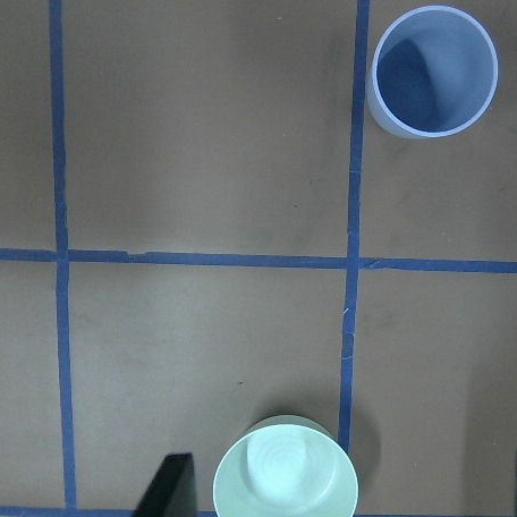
Q1. Give the horizontal offset in the image from the fingertips to the mint-green bowl at (285, 497). In inches, please. Count right as positive.
A1. -1.5

Q2. Along the approach direction, how far must the gripper still advance to reach the mint-green bowl at (285, 497) (inches)?
A2. 11.9

Q3. Compute the up-down displacement of the mint-green bowl at (285, 497) from the gripper's pointing axis in the gripper's frame. In inches, please. Use signs: + is down.
A3. +7.2

